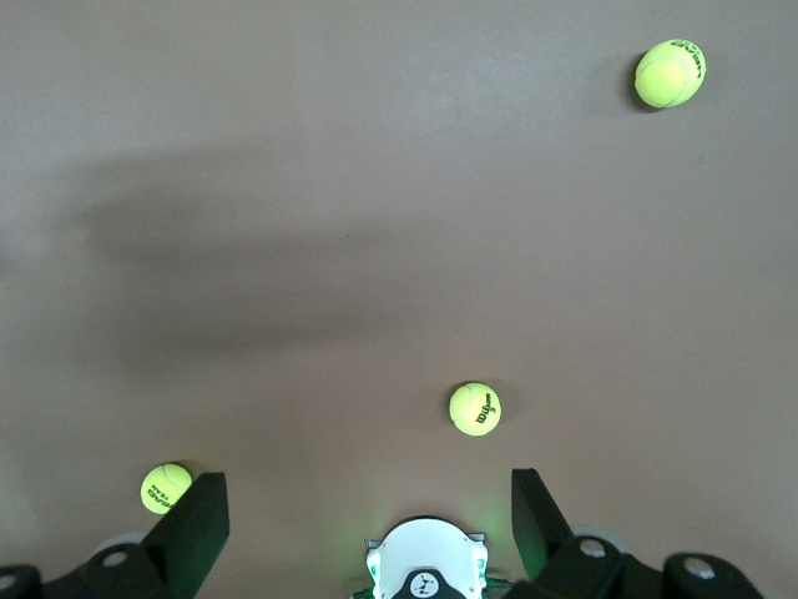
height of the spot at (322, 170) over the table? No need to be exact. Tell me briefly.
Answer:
Its height is 0 inches.
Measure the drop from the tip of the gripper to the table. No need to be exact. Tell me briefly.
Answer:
The tips are 19 inches up.
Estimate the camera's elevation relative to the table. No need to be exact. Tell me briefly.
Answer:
The camera is at 24 inches.
